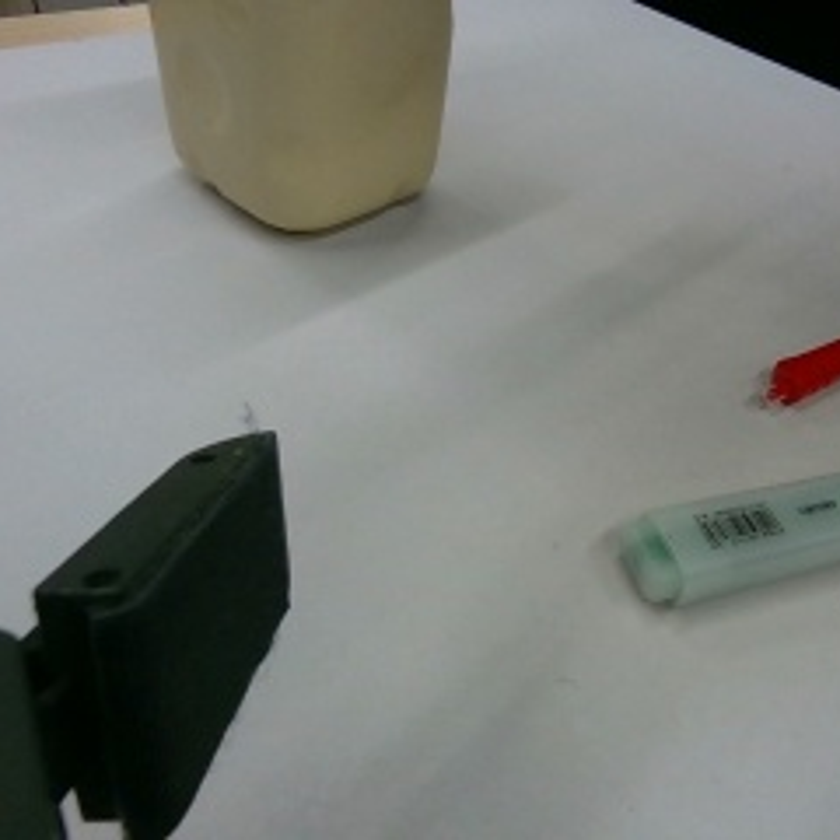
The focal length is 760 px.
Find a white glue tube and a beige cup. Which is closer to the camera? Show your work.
White glue tube: pixel (715, 547), depth ~ 19.0 cm
Beige cup: pixel (302, 78), depth ~ 23.4 cm
Depths: 19.0 < 23.4
Closer to the camera: white glue tube
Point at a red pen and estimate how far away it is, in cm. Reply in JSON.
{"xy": [806, 372], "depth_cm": 26.0}
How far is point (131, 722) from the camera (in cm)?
6.5
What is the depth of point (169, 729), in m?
0.069
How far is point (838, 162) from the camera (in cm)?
42.5
